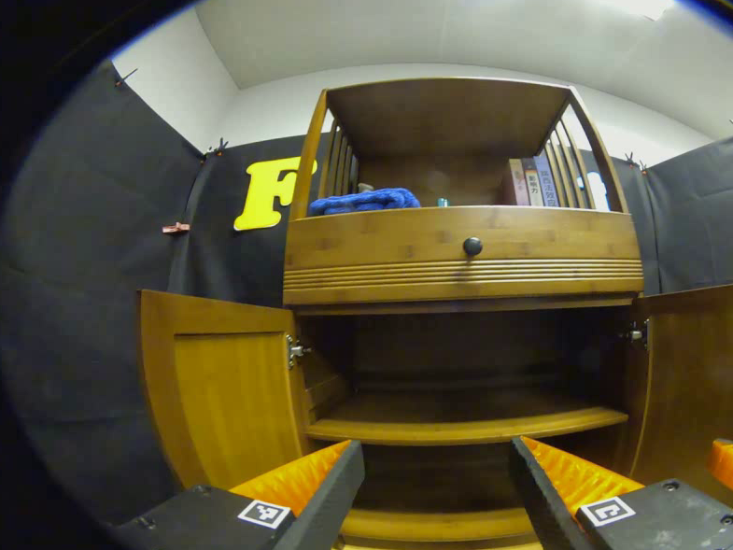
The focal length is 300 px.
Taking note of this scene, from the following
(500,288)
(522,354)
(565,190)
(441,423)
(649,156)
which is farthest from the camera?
(649,156)

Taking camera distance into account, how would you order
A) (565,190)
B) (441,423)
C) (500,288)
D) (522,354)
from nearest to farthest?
(500,288)
(441,423)
(565,190)
(522,354)

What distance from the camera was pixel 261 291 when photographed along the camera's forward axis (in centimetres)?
93.6

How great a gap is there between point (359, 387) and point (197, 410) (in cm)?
59.3

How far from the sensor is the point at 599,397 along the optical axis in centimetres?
38.7

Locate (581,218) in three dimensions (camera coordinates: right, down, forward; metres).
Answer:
(0.310, -0.107, 0.353)

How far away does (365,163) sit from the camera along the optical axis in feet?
3.047

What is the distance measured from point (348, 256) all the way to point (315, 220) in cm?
9.6

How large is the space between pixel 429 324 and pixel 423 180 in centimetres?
49.5

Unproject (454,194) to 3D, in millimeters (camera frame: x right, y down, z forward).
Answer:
(251, -279, 839)

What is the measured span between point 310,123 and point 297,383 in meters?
0.570

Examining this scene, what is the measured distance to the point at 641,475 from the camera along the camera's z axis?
7.11 inches

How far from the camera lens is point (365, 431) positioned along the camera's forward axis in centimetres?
42.6

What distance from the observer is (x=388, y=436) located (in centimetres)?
39.8

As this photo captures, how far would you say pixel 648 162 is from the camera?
86.7 cm

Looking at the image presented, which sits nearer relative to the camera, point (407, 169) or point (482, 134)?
point (482, 134)

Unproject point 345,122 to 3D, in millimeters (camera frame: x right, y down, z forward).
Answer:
(-80, -476, 729)

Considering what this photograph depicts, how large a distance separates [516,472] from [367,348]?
0.686 metres

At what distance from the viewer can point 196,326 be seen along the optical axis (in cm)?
23.3

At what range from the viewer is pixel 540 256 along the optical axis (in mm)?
360

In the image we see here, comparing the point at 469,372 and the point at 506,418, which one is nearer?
the point at 506,418

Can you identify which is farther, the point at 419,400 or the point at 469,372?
the point at 469,372

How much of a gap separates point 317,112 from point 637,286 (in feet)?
2.356
